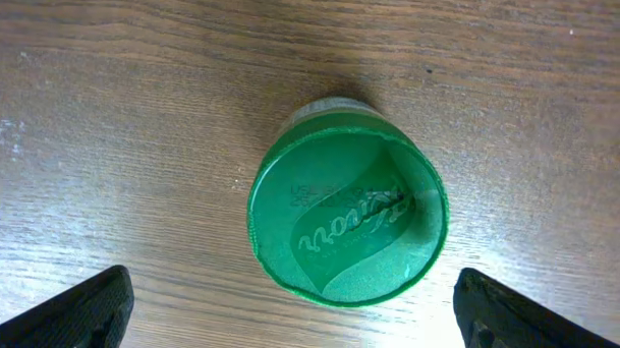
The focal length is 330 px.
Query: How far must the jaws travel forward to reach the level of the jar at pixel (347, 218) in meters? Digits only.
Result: 0.022
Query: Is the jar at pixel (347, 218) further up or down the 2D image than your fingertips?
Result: up
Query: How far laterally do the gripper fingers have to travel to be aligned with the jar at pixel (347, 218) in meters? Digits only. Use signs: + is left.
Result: -0.019
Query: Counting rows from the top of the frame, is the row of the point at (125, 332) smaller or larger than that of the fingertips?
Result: larger
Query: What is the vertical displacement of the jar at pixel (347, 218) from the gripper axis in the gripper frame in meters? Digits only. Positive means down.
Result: -0.008
